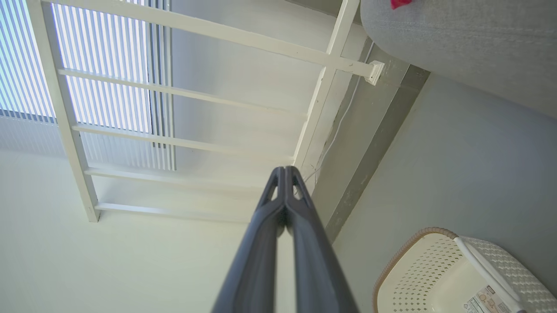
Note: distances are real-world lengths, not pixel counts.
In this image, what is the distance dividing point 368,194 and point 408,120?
0.887 ft

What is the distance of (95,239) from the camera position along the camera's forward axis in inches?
35.19

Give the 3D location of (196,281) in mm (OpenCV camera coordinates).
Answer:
(-381, 596, 987)

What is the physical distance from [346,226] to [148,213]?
877mm

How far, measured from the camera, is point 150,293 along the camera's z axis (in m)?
0.917

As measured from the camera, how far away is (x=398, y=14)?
25.4 cm

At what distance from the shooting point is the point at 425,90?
21.37 inches

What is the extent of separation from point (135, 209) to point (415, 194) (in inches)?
43.19

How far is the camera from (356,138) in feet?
2.380

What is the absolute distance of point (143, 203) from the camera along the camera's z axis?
0.978m

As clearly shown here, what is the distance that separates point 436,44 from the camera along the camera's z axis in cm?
23.8

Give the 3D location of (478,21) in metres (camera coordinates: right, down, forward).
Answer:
(0.162, -0.108, 0.162)

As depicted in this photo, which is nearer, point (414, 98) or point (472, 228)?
point (472, 228)

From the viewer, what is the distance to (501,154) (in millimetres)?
373

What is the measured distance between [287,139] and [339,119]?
0.816 ft

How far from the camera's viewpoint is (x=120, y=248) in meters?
0.917

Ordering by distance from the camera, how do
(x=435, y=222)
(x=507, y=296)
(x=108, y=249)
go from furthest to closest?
(x=108, y=249)
(x=435, y=222)
(x=507, y=296)

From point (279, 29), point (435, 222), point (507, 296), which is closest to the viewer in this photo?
point (507, 296)

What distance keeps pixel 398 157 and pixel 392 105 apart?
167 mm

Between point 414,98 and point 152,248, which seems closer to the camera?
point 414,98

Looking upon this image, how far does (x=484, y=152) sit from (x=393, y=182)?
0.242m

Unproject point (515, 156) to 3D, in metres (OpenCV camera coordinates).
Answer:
(0.414, 0.002, 0.353)

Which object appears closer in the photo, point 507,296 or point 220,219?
point 507,296
